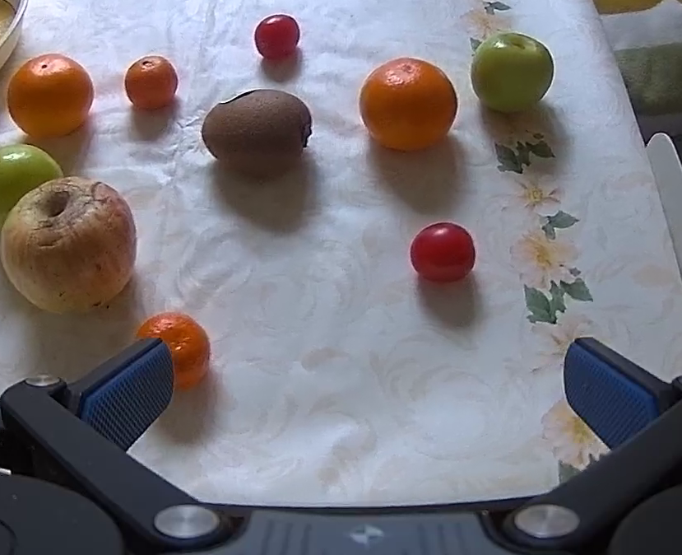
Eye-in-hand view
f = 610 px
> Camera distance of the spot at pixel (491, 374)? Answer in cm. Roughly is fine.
about 29 centimetres
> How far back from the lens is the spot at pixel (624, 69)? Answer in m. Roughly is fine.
about 0.55 metres
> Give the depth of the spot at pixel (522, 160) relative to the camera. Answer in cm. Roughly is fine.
about 35 centimetres
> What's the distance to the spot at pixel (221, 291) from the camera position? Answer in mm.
about 313 millimetres
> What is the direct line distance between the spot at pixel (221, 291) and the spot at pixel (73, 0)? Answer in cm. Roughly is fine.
about 31 centimetres
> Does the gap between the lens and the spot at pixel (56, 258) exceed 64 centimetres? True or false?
false
